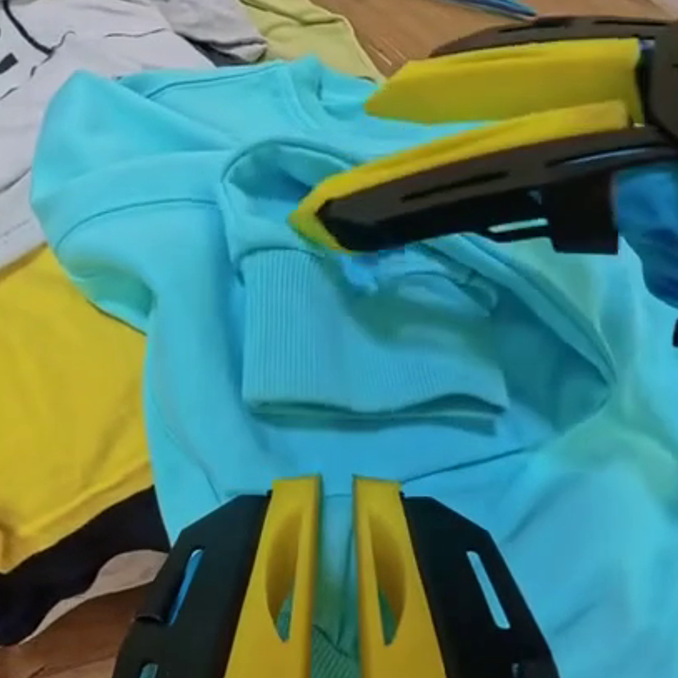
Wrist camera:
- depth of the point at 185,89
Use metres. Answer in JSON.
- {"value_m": 0.267}
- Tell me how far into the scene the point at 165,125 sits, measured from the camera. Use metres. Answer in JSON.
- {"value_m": 0.220}
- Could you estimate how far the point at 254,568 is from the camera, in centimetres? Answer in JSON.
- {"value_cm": 8.2}
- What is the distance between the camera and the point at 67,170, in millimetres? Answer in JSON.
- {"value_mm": 194}
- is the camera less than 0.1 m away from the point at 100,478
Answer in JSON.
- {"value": false}
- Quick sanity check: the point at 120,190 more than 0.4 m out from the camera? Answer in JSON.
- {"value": false}
